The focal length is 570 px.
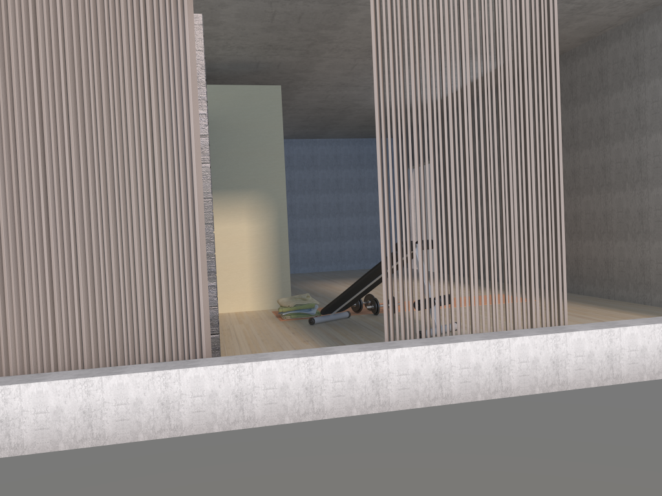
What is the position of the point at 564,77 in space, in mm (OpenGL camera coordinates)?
(2679, 1958, -6591)

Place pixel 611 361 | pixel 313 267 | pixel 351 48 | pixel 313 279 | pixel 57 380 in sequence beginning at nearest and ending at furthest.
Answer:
pixel 57 380 < pixel 611 361 < pixel 351 48 < pixel 313 279 < pixel 313 267

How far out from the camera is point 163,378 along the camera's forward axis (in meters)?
2.61

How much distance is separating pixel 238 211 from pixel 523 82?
3.81m

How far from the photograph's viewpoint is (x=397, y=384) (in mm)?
2854

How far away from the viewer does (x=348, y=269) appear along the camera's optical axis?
1209 centimetres

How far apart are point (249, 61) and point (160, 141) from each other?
12.6 ft

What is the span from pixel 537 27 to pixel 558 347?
5.82 ft

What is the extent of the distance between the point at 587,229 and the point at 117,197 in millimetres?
5257

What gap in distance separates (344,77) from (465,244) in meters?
4.60

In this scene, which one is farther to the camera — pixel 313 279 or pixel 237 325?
pixel 313 279

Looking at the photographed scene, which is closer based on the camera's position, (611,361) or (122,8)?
(122,8)

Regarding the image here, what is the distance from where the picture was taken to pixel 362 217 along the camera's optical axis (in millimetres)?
12136

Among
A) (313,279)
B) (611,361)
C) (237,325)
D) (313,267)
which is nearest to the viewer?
(611,361)

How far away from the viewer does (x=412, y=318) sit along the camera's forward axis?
3097 mm

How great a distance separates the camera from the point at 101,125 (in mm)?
2736

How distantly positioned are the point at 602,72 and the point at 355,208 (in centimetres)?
663

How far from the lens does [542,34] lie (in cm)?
323

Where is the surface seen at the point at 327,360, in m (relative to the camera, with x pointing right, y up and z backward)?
(-0.02, -0.54, -2.77)

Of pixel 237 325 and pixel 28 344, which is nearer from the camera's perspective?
pixel 28 344

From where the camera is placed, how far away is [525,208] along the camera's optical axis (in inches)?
127

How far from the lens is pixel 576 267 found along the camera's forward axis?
21.5 ft

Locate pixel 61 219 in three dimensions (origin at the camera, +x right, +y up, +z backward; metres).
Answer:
(-1.27, 0.14, -2.71)
